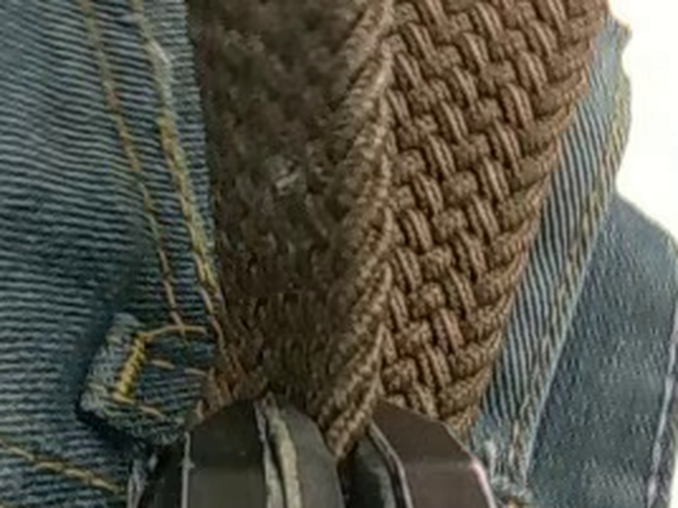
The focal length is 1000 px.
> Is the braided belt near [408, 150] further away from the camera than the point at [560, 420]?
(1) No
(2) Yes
(1) No
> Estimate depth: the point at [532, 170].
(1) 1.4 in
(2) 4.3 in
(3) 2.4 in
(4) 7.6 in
(2) 4.3 in
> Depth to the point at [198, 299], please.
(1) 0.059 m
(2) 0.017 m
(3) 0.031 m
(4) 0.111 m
(4) 0.111 m
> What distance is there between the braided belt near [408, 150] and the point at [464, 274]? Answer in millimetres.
15 mm
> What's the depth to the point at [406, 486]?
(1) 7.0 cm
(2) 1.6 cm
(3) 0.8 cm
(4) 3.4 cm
(1) 7.0 cm
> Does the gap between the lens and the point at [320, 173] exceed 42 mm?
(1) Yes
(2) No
(1) Yes
